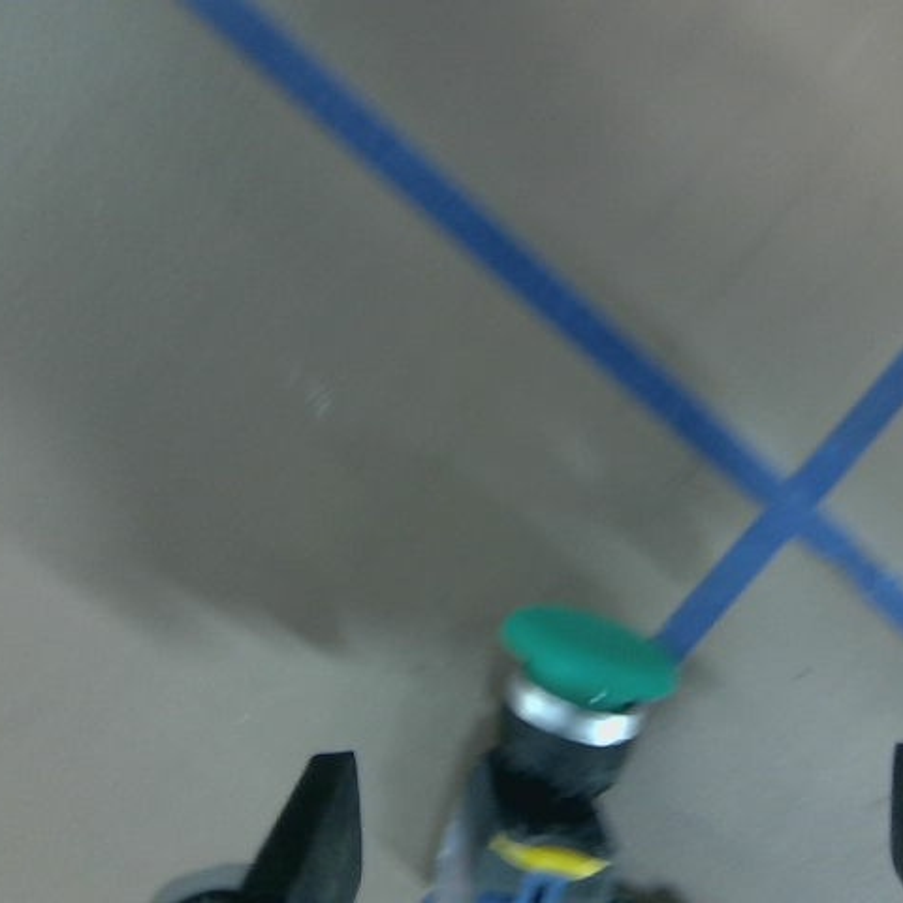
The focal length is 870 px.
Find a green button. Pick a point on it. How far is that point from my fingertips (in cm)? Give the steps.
Where the fingertips would meet: at (618, 767), depth ≈ 16.0 cm
Green button: at (580, 657), depth ≈ 17.8 cm
Forward = object depth - fingertip depth = 17.8 - 16.0 = 1.8 cm
Right of the fingertips ≈ -0.6 cm
Down from the fingertips ≈ -1.6 cm
Total distance = √(forward² + right² + down²) = √(1.8² + (-0.6)² + (-1.6)²) = 2.5 cm
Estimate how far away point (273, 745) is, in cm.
20.1
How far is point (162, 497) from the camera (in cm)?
19.0
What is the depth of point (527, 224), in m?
0.195
